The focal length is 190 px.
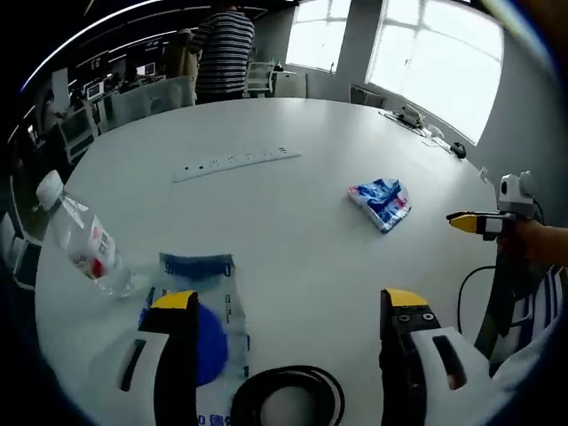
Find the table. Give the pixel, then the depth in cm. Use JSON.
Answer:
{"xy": [293, 222], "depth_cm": 28.5}

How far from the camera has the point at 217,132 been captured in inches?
18.77

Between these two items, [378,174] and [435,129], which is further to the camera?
[435,129]

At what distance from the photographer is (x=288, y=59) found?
10.579 ft

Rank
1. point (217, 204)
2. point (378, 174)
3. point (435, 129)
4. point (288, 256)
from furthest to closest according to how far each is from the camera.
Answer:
point (435, 129)
point (378, 174)
point (217, 204)
point (288, 256)

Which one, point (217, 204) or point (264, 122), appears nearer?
point (217, 204)

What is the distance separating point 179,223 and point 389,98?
2642 mm

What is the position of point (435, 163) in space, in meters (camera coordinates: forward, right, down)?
(0.620, 0.643, -0.206)

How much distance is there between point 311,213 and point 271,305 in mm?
162

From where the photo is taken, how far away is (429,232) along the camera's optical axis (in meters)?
0.312

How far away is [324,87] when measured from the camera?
273.8 centimetres

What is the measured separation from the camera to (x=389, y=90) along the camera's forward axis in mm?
1837

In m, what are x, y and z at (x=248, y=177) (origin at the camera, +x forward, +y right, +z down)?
(0.349, -0.077, -0.064)

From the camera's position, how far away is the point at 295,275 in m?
0.224

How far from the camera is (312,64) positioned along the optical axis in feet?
9.076

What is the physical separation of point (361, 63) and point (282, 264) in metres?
2.996

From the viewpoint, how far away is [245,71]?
3.559 feet

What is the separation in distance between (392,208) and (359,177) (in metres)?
0.112
